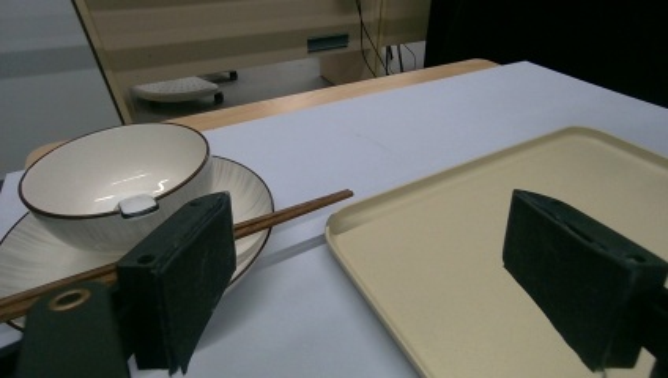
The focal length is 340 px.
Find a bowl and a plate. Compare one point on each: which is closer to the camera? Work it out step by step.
Bowl: pixel (107, 185), depth: about 26.8 cm
Plate: pixel (40, 260), depth: about 24.0 cm
Compare the depths: 24.0 < 26.8
Answer: plate
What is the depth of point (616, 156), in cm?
38.6
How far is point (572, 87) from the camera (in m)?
0.552
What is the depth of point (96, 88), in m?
1.172
